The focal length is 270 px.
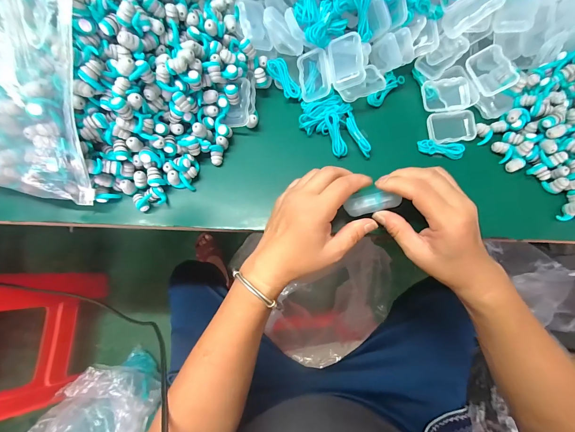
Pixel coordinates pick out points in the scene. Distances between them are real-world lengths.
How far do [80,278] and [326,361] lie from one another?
99.9cm

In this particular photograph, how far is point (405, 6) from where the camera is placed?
0.946 feet

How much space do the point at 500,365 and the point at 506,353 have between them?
2.2cm

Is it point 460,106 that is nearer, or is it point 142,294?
point 460,106

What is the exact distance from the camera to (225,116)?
0.310 meters

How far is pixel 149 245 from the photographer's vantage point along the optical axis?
927mm

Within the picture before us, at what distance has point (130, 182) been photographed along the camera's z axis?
0.290m

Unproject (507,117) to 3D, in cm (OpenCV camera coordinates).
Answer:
(25.9, -11.6, 32.0)

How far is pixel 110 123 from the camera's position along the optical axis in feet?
0.865

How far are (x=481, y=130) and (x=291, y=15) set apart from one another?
0.254 metres

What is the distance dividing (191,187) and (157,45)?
0.460 feet

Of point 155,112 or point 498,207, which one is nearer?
point 155,112

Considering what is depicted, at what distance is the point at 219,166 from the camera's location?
31.4 centimetres

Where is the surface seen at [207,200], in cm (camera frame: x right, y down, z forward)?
(-9.0, -1.7, 30.7)

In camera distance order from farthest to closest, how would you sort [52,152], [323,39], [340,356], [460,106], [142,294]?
[142,294], [340,356], [460,106], [323,39], [52,152]

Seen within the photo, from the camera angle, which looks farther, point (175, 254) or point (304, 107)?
point (175, 254)

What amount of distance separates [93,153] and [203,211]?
121mm

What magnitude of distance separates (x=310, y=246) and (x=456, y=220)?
123 mm

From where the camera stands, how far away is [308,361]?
469 millimetres

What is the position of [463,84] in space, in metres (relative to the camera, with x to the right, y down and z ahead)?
(0.211, -0.158, 0.327)

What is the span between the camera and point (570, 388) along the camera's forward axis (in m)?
0.236

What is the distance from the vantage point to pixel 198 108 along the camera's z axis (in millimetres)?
294

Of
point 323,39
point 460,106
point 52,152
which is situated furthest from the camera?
point 460,106
